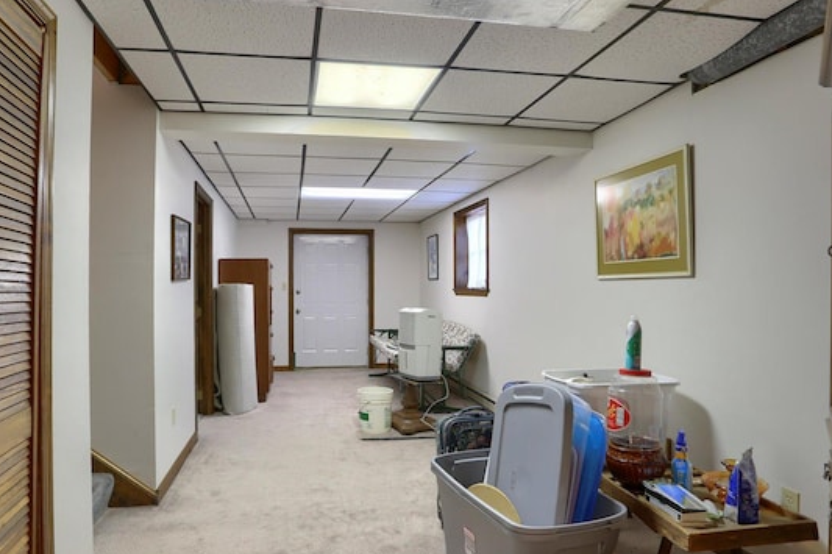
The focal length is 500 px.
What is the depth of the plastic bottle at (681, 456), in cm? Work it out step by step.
Endpoints: (682, 429), (682, 486)
True size ≈ 23.0 cm
Size in pixels = 486 - 429 = 57 px
Distance = focal length × true size / size in pixels = 500 × 23.0 / 57 = 201.8 cm
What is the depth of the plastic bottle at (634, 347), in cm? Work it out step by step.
Endpoints: (634, 317), (632, 370)
True size ≈ 26.2 cm
Size in pixels = √((634 - 632)² + (370 - 317)²) = 53 px
Distance = focal length × true size / size in pixels = 500 × 26.2 / 53 = 247.2 cm
